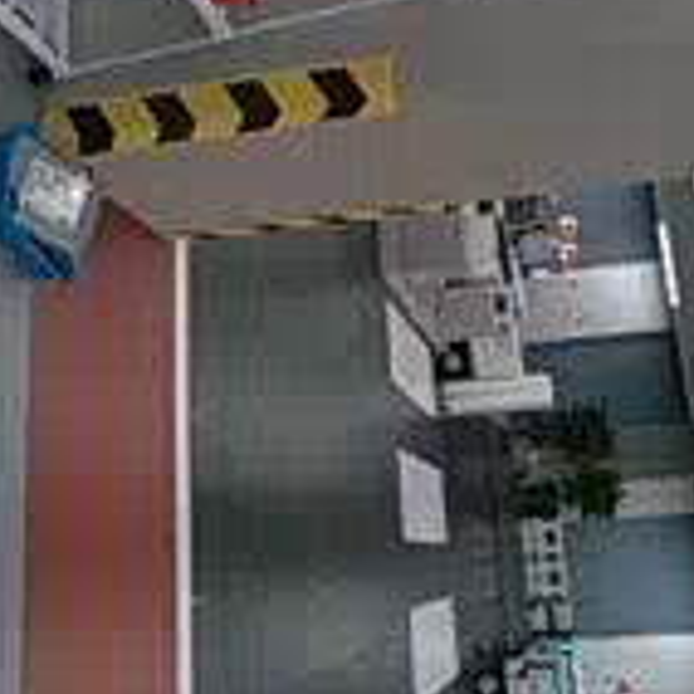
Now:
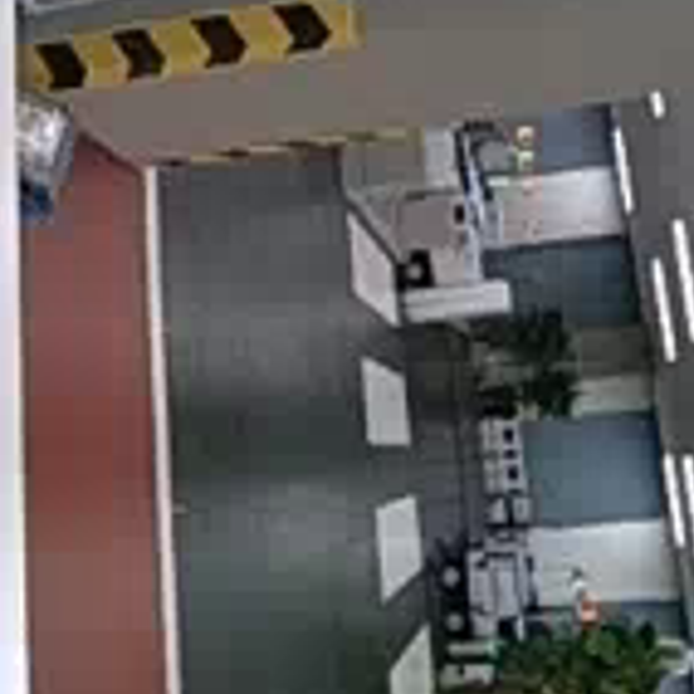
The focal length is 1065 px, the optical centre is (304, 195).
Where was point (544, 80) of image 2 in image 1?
[589, 153]
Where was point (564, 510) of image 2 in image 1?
[607, 619]
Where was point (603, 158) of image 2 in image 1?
[648, 252]
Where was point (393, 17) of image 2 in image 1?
[432, 83]
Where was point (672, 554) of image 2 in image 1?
out of view
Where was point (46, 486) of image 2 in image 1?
[57, 570]
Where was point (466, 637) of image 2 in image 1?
out of view
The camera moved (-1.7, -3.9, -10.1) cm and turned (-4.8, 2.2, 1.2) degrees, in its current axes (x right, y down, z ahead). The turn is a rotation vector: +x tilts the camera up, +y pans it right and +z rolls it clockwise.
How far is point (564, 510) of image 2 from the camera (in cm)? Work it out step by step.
Same point in image 1: (607, 619)
Lens distortion: small
Corrected for the turn = (607, 619) rotated by (4.8, -2.2, -1.2) degrees = (563, 509)
Parallax in x = 563 − 564 = -1 px, too small to triangulate
Depth ≈ 1078.2 cm
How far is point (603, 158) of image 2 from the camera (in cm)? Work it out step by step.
Same point in image 1: (648, 252)
Lens distortion: small
Corrected for the turn = (648, 252) rotated by (4.8, -2.2, -1.2) degrees = (603, 156)
Parallax in y = 156 − 158 = -2 px, too small to triangulate
Depth ≈ 1075.6 cm
